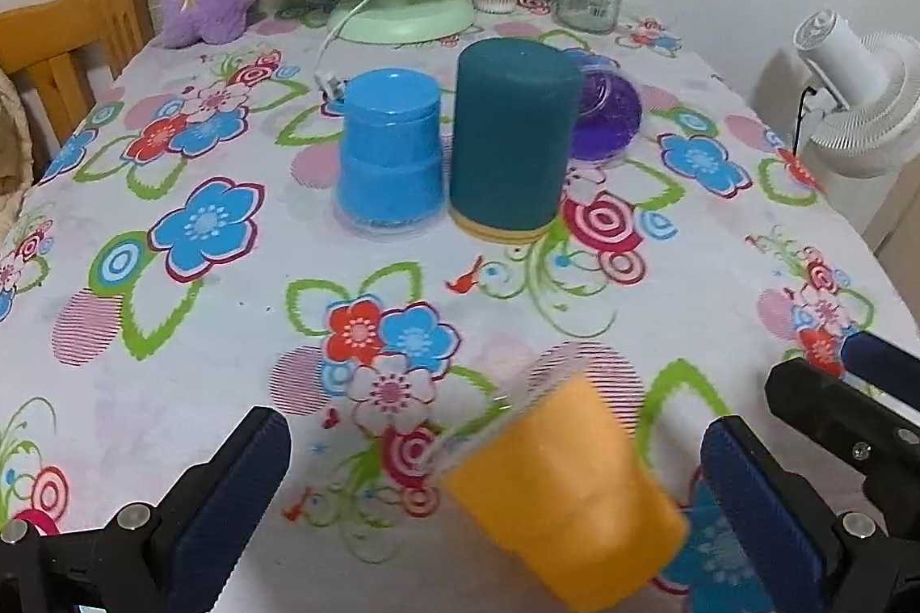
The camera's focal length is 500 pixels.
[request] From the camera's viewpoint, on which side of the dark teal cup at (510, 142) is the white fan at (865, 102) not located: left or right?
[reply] left
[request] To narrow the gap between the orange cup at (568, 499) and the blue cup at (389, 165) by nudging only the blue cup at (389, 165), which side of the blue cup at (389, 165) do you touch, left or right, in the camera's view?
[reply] left
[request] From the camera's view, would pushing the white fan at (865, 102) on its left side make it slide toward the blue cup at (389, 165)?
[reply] no
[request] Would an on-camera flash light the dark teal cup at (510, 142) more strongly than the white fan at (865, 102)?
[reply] yes
